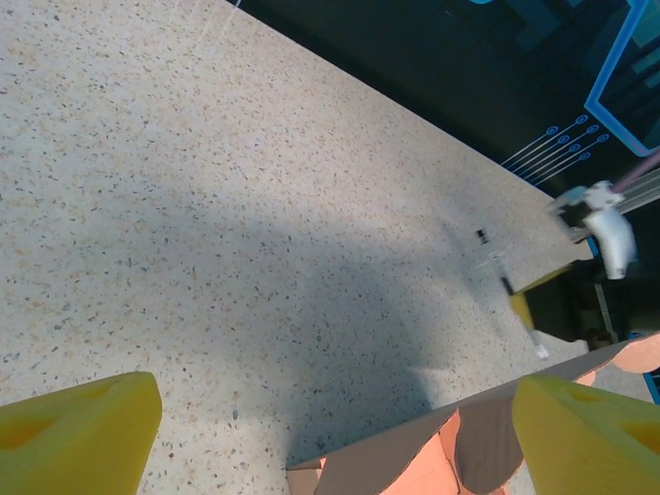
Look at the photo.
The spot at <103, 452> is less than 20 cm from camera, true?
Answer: yes
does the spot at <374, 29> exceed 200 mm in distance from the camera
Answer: yes
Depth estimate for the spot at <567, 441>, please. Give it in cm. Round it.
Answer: 7 cm
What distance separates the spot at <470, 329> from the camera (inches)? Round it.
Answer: 17 in
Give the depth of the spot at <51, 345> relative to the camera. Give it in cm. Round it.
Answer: 20 cm
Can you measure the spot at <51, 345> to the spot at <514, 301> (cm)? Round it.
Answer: 36 cm
